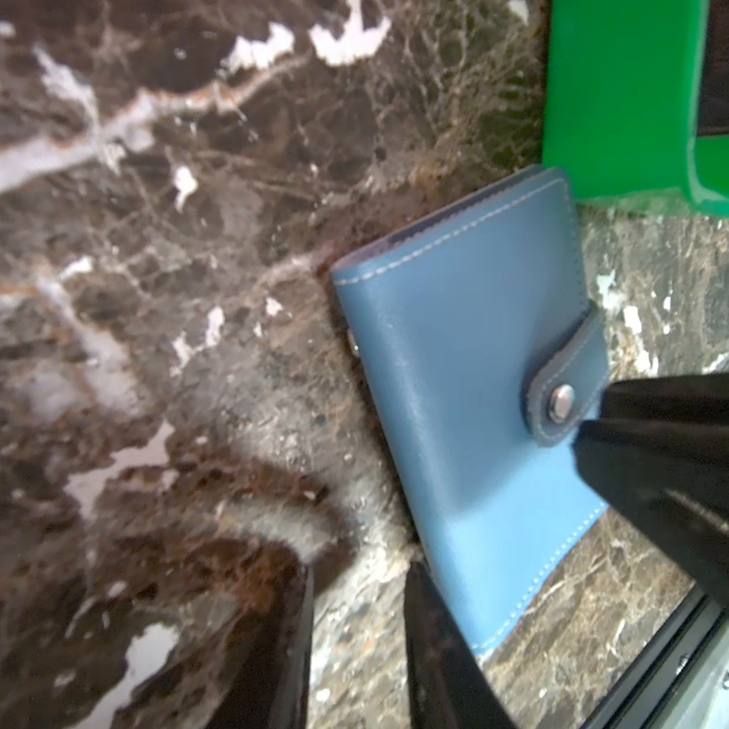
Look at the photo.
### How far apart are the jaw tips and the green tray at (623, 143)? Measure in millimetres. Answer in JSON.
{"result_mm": 118}

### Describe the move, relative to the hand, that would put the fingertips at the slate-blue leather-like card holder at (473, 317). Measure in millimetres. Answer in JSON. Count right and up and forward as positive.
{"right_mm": 28, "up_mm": 53, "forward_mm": 24}

